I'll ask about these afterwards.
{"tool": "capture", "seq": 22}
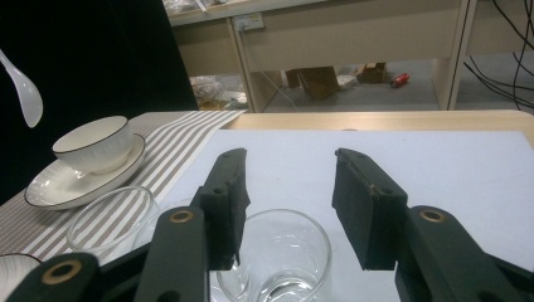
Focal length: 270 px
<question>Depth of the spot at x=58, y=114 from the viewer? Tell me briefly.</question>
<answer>Approximately 105.5 centimetres.</answer>
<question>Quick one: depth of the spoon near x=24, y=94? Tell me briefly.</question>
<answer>It's about 28.6 centimetres away.</answer>
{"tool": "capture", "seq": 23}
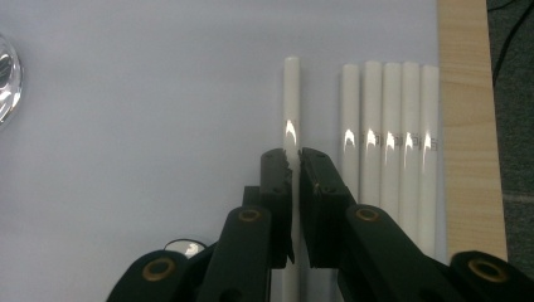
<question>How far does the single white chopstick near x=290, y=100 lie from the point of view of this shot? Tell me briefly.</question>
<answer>12.2 centimetres, roughly.</answer>
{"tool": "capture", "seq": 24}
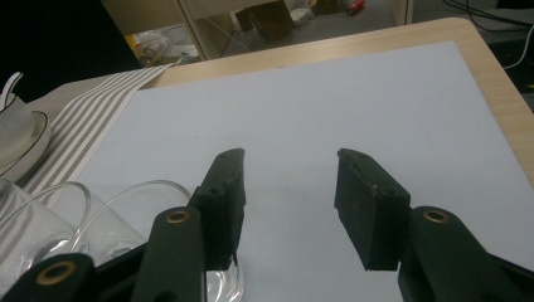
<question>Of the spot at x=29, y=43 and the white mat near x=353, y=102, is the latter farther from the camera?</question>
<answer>Nope</answer>
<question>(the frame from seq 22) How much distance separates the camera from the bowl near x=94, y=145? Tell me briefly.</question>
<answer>Roughly 39.3 centimetres from the viewpoint.</answer>
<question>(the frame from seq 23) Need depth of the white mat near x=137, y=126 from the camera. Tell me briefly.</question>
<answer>12.2 centimetres from the camera.</answer>
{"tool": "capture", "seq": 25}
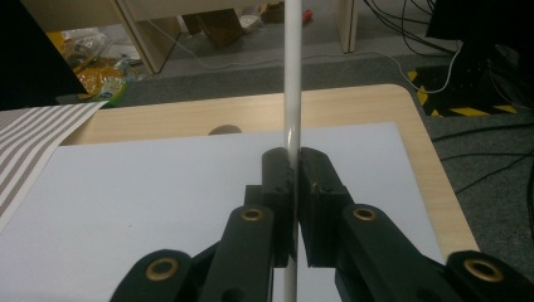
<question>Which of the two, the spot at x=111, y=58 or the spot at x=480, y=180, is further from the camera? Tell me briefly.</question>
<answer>The spot at x=111, y=58 is farther.</answer>
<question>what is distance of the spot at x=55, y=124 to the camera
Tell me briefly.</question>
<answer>Maybe 43.7 centimetres.</answer>
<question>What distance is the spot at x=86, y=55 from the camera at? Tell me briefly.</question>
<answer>Approximately 192.9 centimetres.</answer>
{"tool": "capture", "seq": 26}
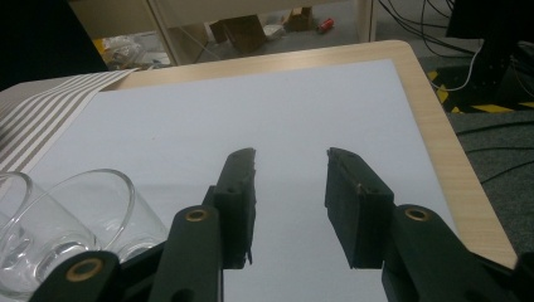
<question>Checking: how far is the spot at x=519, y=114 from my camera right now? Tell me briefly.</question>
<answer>It's about 109.3 centimetres away.</answer>
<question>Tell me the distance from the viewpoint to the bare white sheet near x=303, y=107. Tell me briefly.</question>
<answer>Maybe 30.9 centimetres.</answer>
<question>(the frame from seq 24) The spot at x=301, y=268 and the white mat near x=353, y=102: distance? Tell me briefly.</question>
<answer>It comes to 17.4 centimetres.</answer>
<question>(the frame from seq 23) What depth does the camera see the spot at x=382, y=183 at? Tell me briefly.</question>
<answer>Around 10.8 centimetres.</answer>
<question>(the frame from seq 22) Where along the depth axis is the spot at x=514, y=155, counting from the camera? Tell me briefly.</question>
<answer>I'd say 30.9 centimetres.</answer>
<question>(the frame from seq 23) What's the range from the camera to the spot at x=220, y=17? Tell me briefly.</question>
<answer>I'd say 13.3 centimetres.</answer>
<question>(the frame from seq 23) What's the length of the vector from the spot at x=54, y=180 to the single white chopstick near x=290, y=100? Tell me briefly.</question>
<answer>About 10.8 centimetres apart.</answer>
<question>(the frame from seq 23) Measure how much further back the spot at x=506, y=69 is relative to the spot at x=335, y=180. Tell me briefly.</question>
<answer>That's about 76.6 centimetres.</answer>
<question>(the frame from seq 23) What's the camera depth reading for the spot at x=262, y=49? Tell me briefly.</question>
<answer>12.9 centimetres, roughly.</answer>
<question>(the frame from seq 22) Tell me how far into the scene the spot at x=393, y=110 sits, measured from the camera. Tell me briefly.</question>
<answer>The spot at x=393, y=110 sits about 171.4 centimetres away.</answer>
